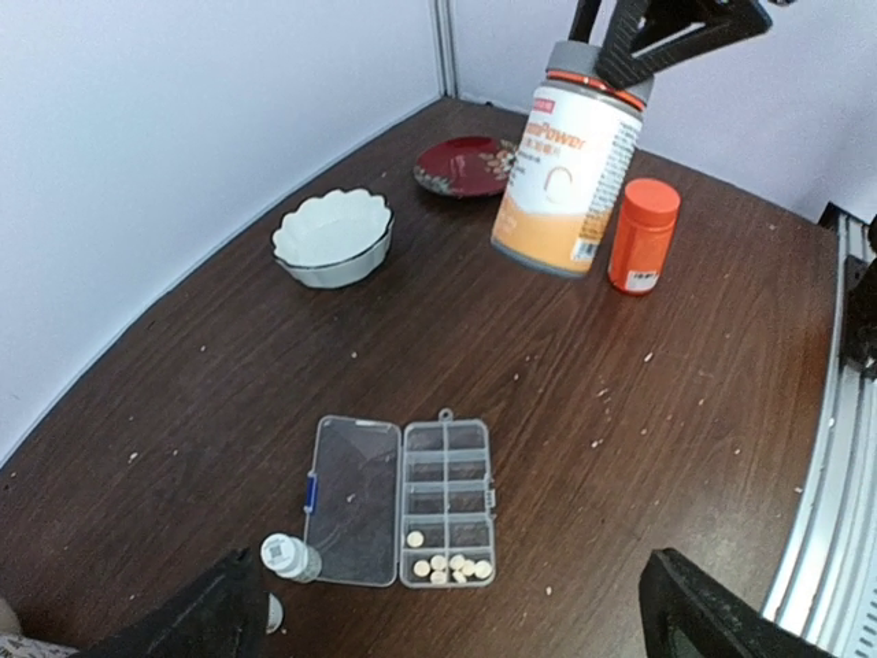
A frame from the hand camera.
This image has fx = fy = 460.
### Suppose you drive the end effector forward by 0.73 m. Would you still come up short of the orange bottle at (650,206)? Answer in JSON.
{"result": false}

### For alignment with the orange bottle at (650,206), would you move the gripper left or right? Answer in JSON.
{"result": "right"}

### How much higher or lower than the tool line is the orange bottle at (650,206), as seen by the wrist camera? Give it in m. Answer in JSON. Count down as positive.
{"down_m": -0.046}

